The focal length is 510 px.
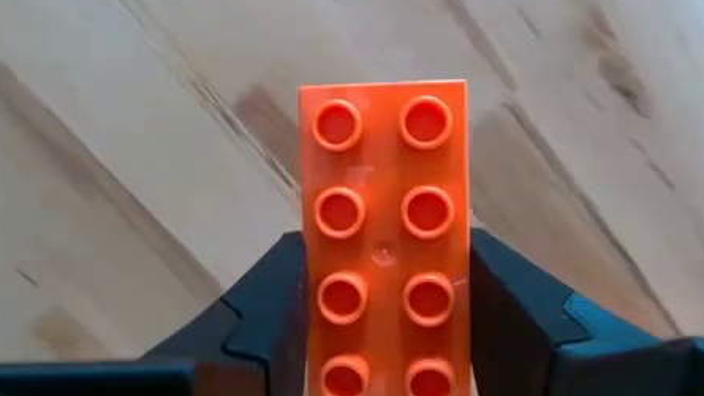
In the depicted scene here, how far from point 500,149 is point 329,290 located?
4.82 inches

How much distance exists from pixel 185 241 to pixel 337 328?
0.093m

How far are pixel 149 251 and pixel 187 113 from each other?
0.048 meters

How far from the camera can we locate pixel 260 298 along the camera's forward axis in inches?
2.98

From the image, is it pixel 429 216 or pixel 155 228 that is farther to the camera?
pixel 155 228

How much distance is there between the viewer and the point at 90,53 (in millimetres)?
153

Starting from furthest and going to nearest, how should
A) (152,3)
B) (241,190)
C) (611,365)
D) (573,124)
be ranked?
1. (573,124)
2. (241,190)
3. (152,3)
4. (611,365)

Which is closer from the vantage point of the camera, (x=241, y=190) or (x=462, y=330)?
(x=462, y=330)

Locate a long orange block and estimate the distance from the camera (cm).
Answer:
(385, 249), 9.7 cm

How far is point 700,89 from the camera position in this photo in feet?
0.707

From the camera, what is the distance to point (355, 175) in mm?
98

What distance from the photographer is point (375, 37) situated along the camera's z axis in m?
0.175

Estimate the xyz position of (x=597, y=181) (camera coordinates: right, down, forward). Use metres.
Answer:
(0.100, -0.007, 0.213)

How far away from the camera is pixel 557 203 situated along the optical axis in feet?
0.690

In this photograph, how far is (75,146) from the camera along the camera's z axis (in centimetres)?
15.8

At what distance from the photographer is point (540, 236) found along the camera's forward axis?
8.34 inches

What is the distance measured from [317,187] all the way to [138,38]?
0.314 ft

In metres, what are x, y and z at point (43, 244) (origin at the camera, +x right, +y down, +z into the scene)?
(-0.100, 0.015, 0.162)
